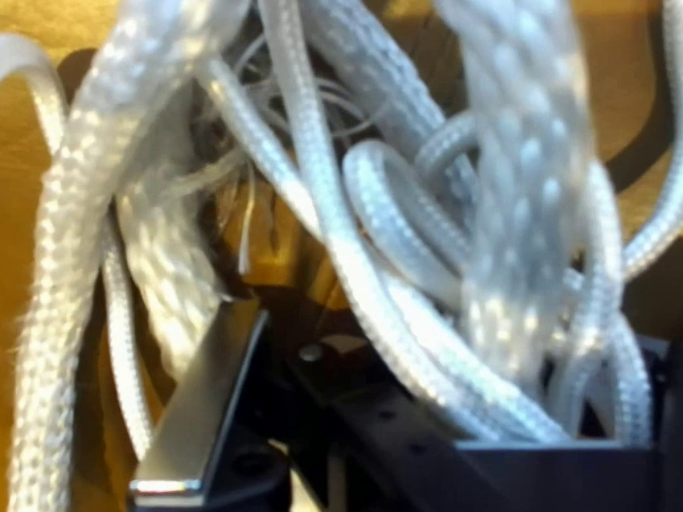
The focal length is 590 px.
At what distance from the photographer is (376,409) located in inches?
3.79

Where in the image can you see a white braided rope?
[521, 138]

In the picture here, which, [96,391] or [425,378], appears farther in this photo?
[96,391]

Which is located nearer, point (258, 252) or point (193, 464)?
point (193, 464)

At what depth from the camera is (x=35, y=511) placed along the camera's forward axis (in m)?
0.15

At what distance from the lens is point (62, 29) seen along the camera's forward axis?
132 millimetres

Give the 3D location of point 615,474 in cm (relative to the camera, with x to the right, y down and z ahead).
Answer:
(4.1, 3.3, 8.7)

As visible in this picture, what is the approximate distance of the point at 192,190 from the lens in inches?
5.38

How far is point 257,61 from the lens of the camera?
13.2 cm

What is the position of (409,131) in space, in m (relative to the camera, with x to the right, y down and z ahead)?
(0.014, -0.027, 0.125)

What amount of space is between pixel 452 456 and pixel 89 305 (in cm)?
9.8

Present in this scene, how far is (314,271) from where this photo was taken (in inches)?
5.62

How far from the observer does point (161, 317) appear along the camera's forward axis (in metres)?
0.14

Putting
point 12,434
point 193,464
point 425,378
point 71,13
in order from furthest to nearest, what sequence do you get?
point 12,434 → point 71,13 → point 425,378 → point 193,464

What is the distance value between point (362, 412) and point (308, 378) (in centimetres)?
2.1

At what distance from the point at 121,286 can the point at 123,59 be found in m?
0.06

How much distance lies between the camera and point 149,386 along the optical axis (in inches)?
5.87

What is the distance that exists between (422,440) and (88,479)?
112mm
